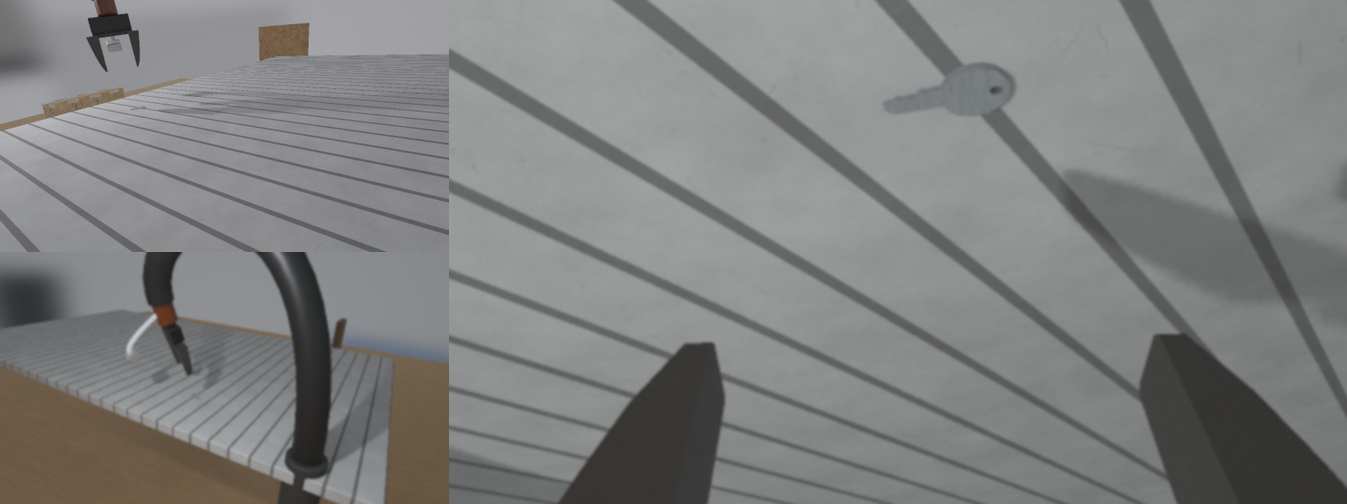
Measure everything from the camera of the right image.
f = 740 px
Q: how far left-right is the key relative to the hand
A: 17 mm to the right
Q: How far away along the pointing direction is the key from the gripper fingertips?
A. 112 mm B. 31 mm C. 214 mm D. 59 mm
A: A.
